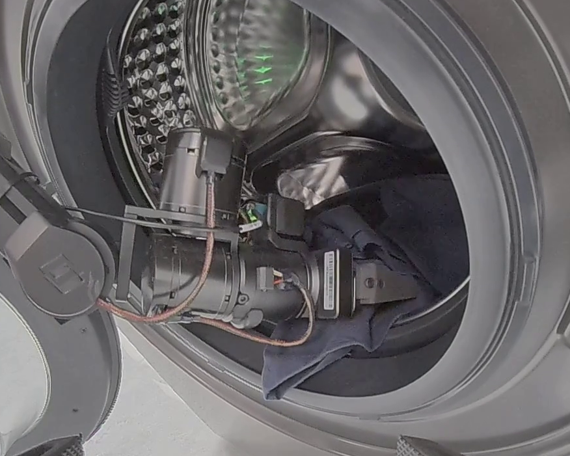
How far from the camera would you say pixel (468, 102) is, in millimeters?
Around 84 millimeters.

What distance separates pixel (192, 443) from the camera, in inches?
Roughly 22.9 inches from the viewpoint.

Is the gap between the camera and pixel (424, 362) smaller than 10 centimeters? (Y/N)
N

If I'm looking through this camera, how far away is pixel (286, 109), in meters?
I'd estimate 0.428 meters.

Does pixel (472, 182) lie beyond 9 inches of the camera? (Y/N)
N

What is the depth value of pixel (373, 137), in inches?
About 15.5 inches.

